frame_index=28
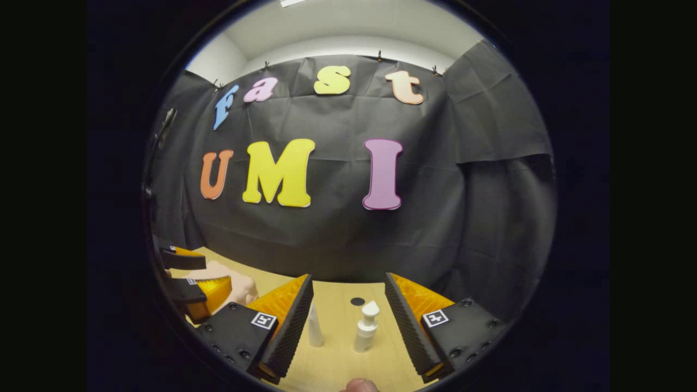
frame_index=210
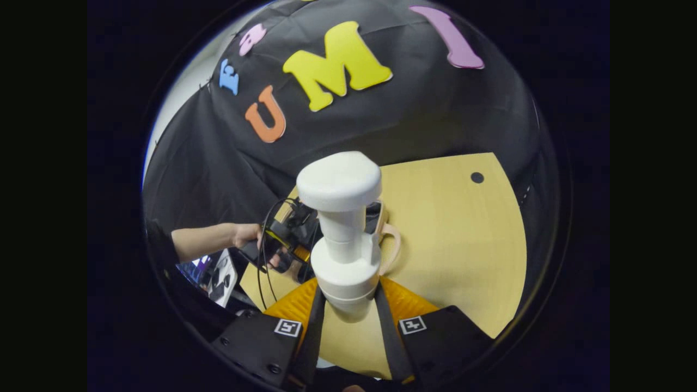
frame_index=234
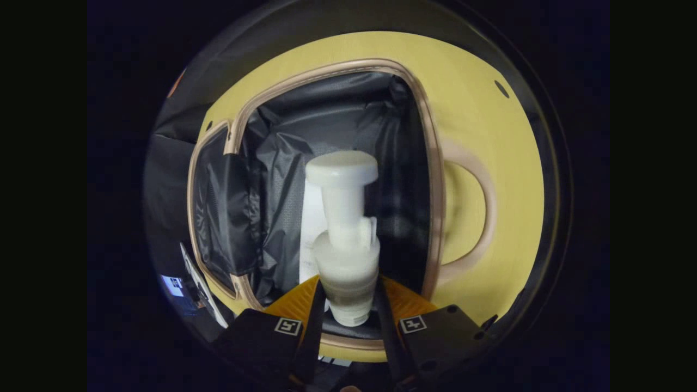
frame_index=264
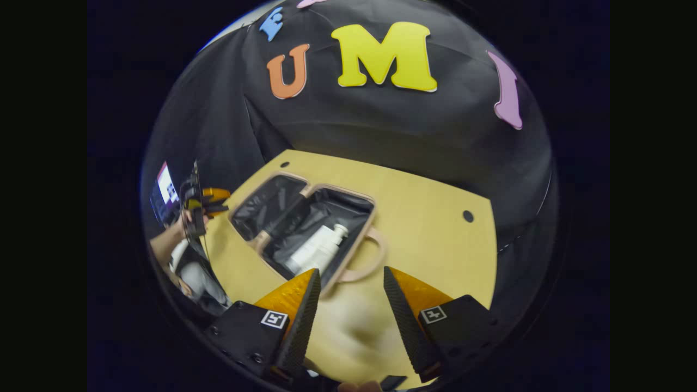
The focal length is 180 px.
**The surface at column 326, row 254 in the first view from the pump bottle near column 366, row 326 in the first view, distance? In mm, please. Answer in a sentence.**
Going straight from the surface at column 326, row 254 in the first view to the pump bottle near column 366, row 326 in the first view covers 494 mm.

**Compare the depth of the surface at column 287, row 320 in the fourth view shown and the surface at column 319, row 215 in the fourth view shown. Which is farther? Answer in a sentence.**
Of the surface at column 287, row 320 in the fourth view shown and the surface at column 319, row 215 in the fourth view shown, the more remote from the camera is the surface at column 319, row 215 in the fourth view shown.

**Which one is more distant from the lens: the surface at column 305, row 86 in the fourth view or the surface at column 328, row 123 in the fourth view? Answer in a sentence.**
Between the surface at column 305, row 86 in the fourth view and the surface at column 328, row 123 in the fourth view, the greater distance from the camera belongs to the surface at column 328, row 123 in the fourth view.

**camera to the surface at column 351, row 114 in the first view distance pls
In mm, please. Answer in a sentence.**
From where the picture was taken, the surface at column 351, row 114 in the first view is about 703 mm away.

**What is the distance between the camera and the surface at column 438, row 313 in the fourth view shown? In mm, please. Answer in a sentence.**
The surface at column 438, row 313 in the fourth view shown appears at a camera distance of 66 mm.

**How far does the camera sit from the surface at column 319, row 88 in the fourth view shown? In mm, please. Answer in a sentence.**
The camera depth at the surface at column 319, row 88 in the fourth view shown is 515 mm.

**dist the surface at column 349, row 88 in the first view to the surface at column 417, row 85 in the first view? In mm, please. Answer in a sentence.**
Taking depth into account, the surface at column 349, row 88 in the first view and the surface at column 417, row 85 in the first view are 376 mm apart.

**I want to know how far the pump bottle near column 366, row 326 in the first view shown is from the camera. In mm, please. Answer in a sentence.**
Measured from the camera, the pump bottle near column 366, row 326 in the first view shown is 324 mm away.

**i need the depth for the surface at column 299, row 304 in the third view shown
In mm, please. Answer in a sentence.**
The camera is separated from the surface at column 299, row 304 in the third view shown by 100 mm.

